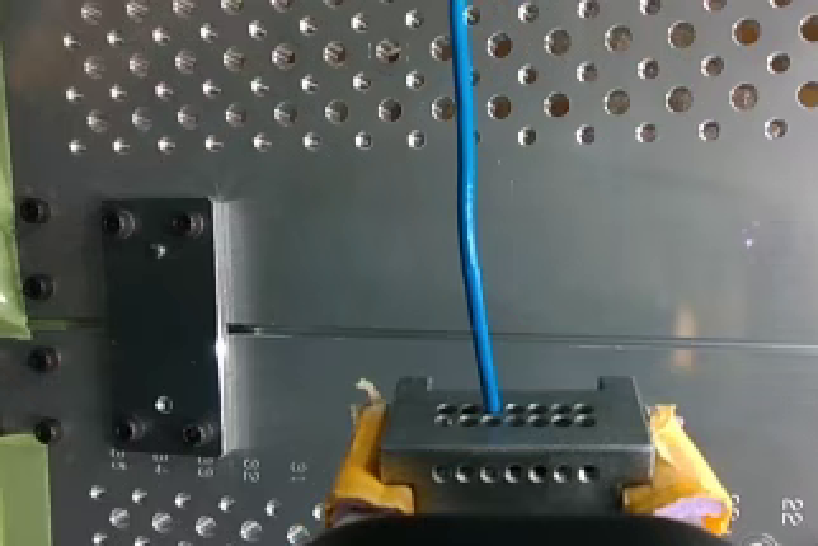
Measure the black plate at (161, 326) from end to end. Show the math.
Real size ≈ 9.9 cm
Edge pixels: (158, 199), (158, 453)
Size in the image = 453 - 199 = 254 px
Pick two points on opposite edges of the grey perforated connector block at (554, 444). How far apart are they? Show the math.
Real size ≈ 4.0 cm
Edge pixels: (382, 444), (649, 444)
Size in the image = 649 - 382 = 267 px
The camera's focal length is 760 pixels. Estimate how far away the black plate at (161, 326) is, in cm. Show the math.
Distance from the camera = focal length * real size / size in the image = 760 * 9.9 / 254 = 29.6 cm
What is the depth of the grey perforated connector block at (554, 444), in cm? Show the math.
Distance from the camera = focal length * real size / size in the image = 760 * 4.0 / 267 = 11.4 cm
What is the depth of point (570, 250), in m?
0.263
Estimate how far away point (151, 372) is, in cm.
30.1
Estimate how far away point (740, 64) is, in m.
0.244
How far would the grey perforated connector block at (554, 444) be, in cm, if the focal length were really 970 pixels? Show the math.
Distance from the camera = focal length * real size / size in the image = 970 * 4.0 / 267 = 14.5 cm
